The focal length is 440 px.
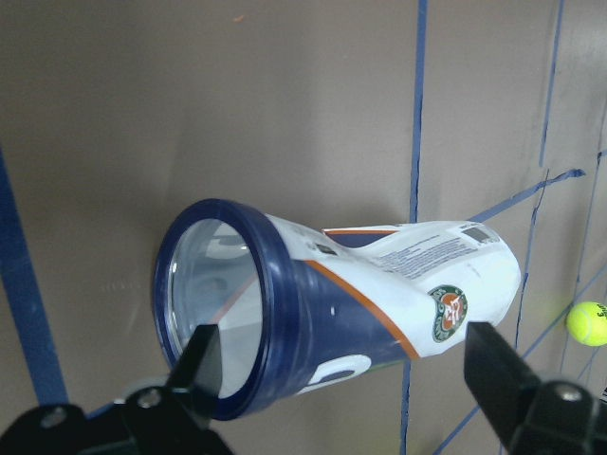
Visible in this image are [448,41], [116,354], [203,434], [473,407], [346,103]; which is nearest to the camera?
[203,434]

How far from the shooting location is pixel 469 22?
0.317 meters

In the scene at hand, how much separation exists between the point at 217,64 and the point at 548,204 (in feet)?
1.544

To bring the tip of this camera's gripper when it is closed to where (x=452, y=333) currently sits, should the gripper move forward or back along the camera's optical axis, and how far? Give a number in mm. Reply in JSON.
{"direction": "forward", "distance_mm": 41}

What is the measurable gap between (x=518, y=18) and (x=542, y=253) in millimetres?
300

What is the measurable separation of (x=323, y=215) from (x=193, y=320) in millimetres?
101

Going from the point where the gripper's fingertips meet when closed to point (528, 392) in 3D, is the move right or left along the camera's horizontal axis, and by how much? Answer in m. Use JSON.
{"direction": "right", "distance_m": 0.041}

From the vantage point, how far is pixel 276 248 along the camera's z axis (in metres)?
0.142

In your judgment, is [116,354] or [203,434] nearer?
[203,434]

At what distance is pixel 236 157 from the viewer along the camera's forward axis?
20.4cm

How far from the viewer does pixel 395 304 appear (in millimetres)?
169

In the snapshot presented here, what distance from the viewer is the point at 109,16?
6.08 inches

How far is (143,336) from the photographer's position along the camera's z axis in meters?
0.191

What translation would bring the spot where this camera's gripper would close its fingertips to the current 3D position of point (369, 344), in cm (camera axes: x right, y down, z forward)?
(0.9, 0.4, 0.1)

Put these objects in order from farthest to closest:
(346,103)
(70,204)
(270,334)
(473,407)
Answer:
1. (473,407)
2. (346,103)
3. (70,204)
4. (270,334)

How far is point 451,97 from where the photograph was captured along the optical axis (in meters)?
0.323

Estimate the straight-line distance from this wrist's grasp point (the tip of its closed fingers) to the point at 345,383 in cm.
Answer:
16.5

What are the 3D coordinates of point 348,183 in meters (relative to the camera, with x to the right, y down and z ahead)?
(0.022, -0.025, 0.264)

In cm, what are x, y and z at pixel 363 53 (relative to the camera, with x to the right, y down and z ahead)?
(2.9, -9.6, 24.8)

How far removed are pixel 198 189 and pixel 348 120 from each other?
0.330ft

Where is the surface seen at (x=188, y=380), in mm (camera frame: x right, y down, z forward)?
(-31, 39, 111)

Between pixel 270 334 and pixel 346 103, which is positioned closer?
pixel 270 334

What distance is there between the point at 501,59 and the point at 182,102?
0.952ft

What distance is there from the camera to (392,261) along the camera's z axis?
0.708ft

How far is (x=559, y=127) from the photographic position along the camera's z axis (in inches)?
19.43

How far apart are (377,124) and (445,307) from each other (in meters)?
0.124

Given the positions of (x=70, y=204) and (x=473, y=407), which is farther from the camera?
(x=473, y=407)
